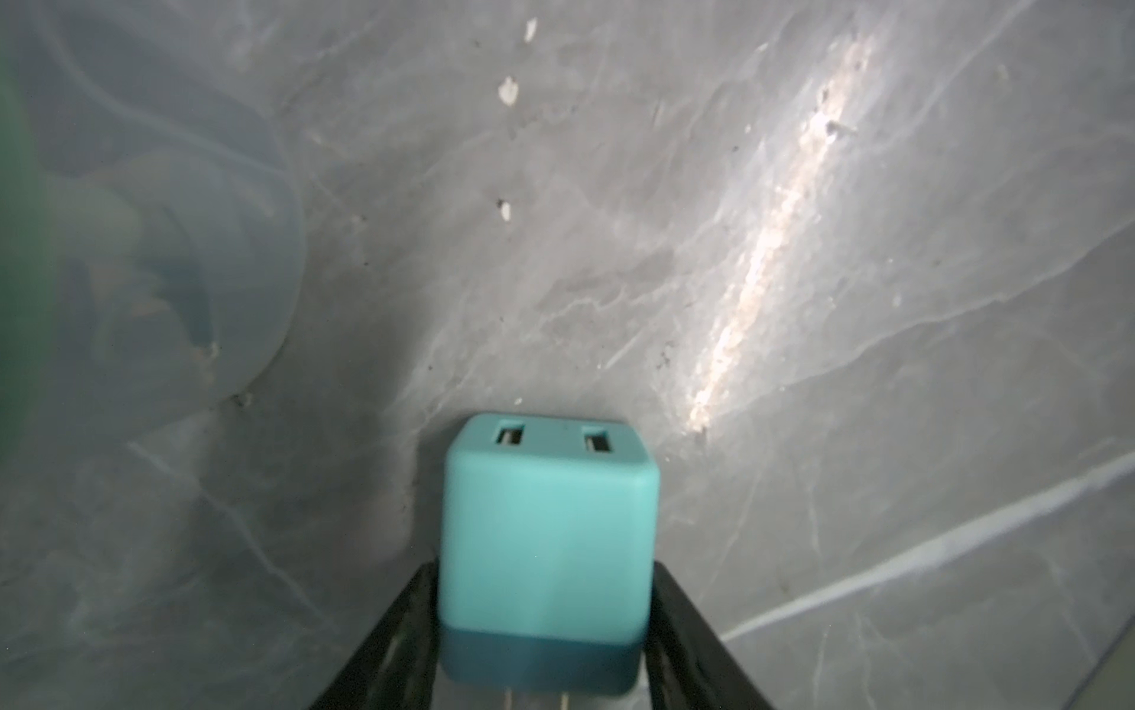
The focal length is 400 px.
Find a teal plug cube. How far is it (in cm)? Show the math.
Pixel: (550, 504)
Endpoints: (441, 547), (652, 562)
Size in the image = sqrt((652 - 441)**2 + (562 - 547)**2) = 212 px
Real size ~ 3.8 cm
Distance = focal length * real size / size in the image = 400 * 3.8 / 212 = 7.2 cm
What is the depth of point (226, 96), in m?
0.08
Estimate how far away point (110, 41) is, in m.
0.08
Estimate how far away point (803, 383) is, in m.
0.09
